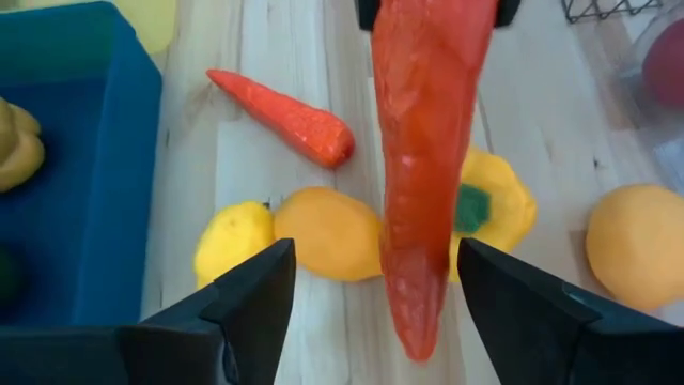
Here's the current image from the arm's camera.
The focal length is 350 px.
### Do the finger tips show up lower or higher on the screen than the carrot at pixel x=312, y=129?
lower

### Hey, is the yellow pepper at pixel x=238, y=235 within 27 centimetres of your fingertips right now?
yep

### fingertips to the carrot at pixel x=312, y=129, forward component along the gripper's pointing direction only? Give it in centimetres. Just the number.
15.9

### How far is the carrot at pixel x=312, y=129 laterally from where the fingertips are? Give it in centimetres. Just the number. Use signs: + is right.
-3.5

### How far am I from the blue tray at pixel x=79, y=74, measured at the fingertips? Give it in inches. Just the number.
14.1

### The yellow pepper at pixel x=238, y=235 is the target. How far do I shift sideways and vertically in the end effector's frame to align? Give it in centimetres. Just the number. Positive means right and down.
-7.9, 4.4

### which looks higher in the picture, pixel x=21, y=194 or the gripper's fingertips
pixel x=21, y=194

